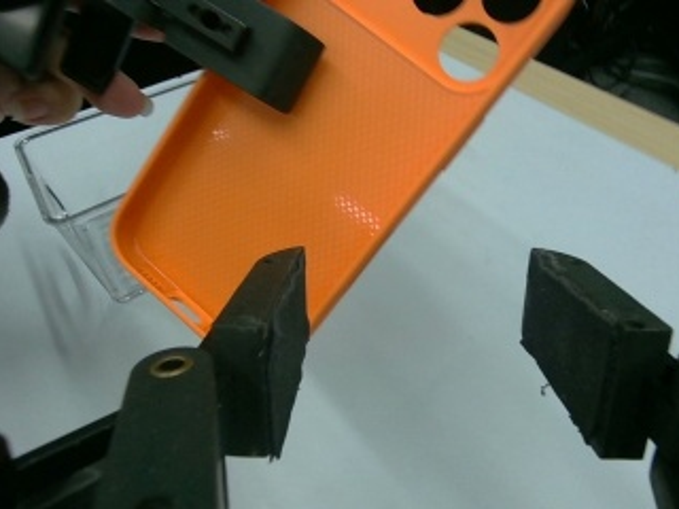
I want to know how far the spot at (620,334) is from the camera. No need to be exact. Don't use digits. Seven centimetres.
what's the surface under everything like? it's a plain white tabletop with a light wood-coloured strip along the far edge.
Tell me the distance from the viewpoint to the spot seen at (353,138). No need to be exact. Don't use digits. Fourteen centimetres.
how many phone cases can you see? just one
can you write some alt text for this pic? an orange phone case held up by a black gripper above a white table, with a clear plastic container behind it.
